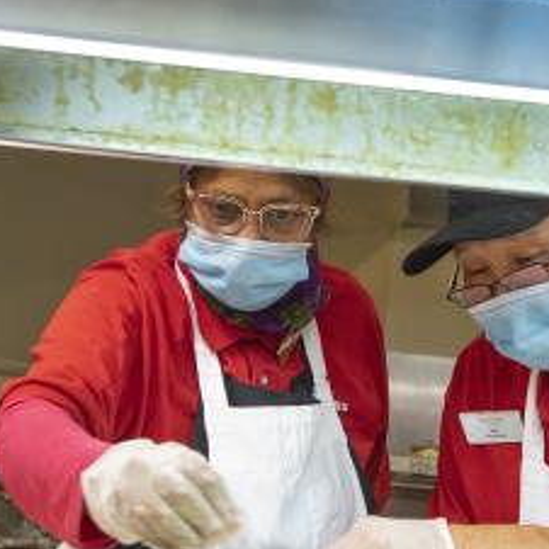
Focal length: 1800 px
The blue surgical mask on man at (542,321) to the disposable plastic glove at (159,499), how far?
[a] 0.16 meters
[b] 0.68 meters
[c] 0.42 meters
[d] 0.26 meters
b

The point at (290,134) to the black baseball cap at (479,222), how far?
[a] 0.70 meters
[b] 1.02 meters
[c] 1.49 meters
a

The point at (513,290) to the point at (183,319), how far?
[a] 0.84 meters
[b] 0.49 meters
b

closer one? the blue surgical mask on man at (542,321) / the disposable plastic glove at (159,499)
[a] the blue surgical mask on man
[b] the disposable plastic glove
b

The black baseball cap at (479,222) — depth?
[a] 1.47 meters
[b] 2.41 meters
b

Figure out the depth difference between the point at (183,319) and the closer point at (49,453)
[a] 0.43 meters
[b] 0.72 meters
a

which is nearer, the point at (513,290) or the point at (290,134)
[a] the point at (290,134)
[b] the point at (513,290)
a

